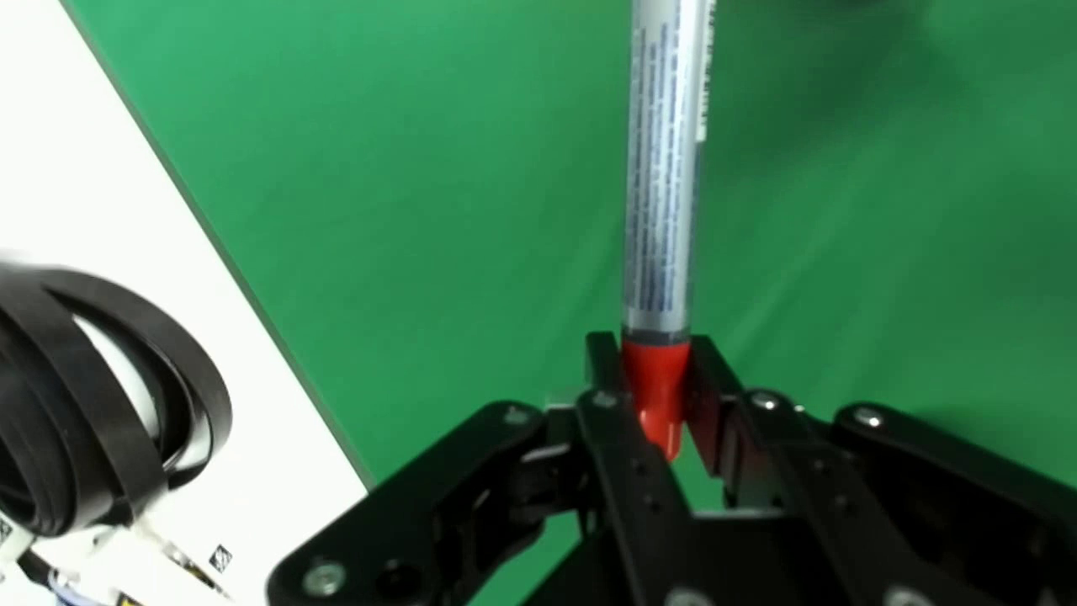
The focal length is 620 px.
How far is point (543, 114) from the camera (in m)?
0.30
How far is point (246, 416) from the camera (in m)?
0.45
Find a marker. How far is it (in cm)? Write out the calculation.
Pixel: (660, 209)
Endpoints: (626, 227), (692, 229)
Span in pixels = sqrt((692 - 626)^2 + (229 - 227)^2) = 66 px
Physical span: about 1.5 cm
Depth = focal length * physical span / span in pixels = 620 * 1.5 / 66 = 14.1 cm
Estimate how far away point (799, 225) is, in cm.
30.7
